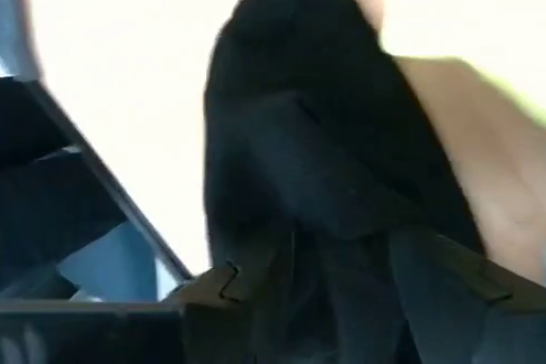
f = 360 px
fingertip move to the black cloth at <336, 265> (L/R, U/D, F/B):
0.000 metres left, then 0.011 metres down, then 0.004 metres back
